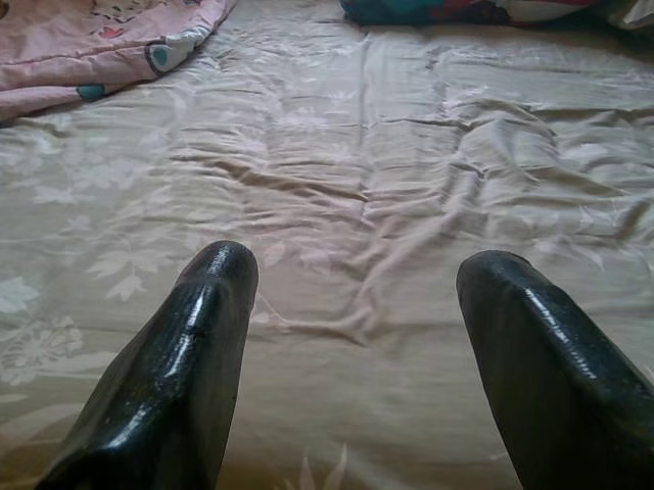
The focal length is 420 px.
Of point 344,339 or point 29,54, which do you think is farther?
point 29,54

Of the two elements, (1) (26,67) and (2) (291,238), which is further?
(1) (26,67)

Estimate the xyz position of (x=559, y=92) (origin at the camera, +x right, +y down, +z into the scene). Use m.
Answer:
(0.419, -0.275, 0.726)

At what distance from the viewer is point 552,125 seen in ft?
2.10

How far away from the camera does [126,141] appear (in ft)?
1.85

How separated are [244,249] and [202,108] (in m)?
0.62

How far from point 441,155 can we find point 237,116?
1.028 feet

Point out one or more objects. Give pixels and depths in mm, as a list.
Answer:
- beige floral bedsheet (388, 194): 489 mm

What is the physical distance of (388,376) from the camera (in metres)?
0.31

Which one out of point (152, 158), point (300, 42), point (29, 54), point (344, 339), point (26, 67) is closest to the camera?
point (344, 339)

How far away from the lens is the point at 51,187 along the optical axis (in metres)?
0.48

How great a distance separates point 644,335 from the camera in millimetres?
343

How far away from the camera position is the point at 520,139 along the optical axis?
0.60 metres

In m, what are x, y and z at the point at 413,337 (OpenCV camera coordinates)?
(0.072, 0.076, 0.338)

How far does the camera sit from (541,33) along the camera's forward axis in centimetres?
94.3

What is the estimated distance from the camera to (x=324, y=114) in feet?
2.12

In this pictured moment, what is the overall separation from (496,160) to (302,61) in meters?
0.46

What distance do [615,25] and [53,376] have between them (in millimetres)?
1158
